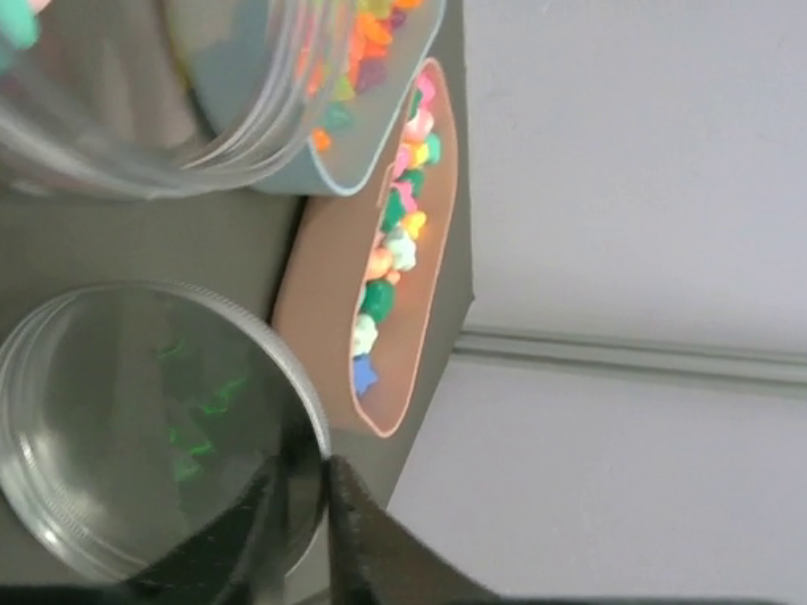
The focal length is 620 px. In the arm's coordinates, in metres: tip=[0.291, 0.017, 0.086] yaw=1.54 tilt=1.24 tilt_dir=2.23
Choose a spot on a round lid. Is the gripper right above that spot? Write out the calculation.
Round lid: at (140, 402)
Where the gripper would land: (68, 429)
Offset right in the image: about -0.010 m (measured in the arm's xy plane; from this camera angle, the point appears right of the landing spot)
Offset up in the image: about 0.015 m
Image right, in the arm's axes = (cos(yaw), sin(yaw)) = (cos(1.54), sin(1.54)) = (0.031, 1.000)
Image up, in the arm's axes = (-sin(yaw), cos(yaw)) = (-1.000, 0.031)
Move = offset right * image right + offset up * image up = -0.010 * (0.031, 1.000) + 0.015 * (-1.000, 0.031) = (-0.015, -0.010) m
Goal = tip + move = (0.291, 0.017) + (-0.015, -0.010) = (0.276, 0.007) m
Length of the move = sqrt((-0.015)^2 + (-0.010)^2) = 0.018 m
Lined up (within 0.02 m)? 0.018 < 0.02, so yes
